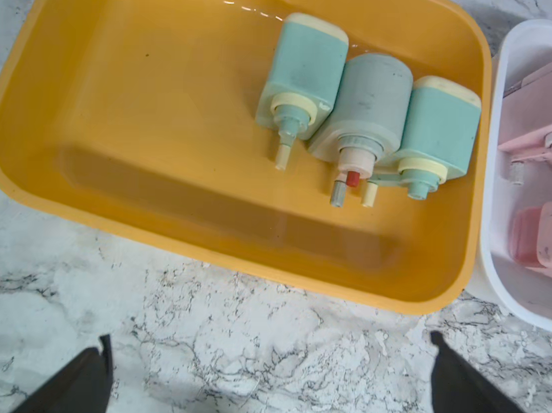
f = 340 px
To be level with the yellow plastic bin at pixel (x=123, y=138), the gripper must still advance 21cm.
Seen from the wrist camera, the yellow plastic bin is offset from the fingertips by 12cm to the left.
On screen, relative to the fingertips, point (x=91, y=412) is lower.
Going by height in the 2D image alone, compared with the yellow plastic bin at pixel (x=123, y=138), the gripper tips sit lower.
